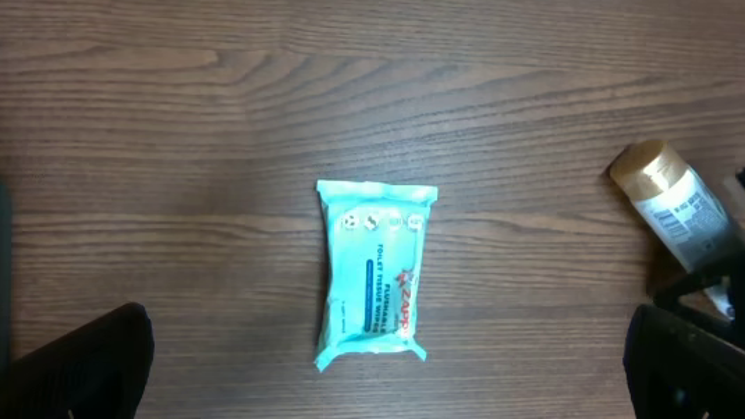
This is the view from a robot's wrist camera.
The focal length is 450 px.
Determine whether the blue packet near (373, 210) is within 30 cm of the end-effector fingertips. Reply YES or NO.
Answer: YES
